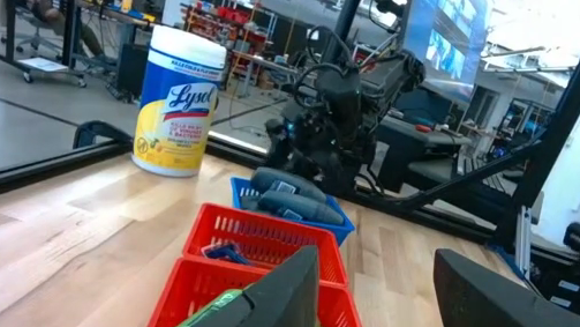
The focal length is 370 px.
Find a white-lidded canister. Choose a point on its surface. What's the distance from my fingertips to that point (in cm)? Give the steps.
Where the fingertips would meet: at (377, 263), depth ≈ 11.0 cm
White-lidded canister: at (180, 99), depth ≈ 58.0 cm
Ahead = object depth − fingertip depth = 58.0 − 11.0 = 47.0 cm
Right of the fingertips ≈ -26.4 cm
Down from the fingertips ≈ -17.2 cm
Straight-line distance = √(ahead² + right² + down²) = √(47.0² + (-26.4)² + (-17.2)²) = 56.6 cm
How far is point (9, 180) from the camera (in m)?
0.470
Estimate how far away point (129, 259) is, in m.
0.439
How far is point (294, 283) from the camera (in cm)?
8.0
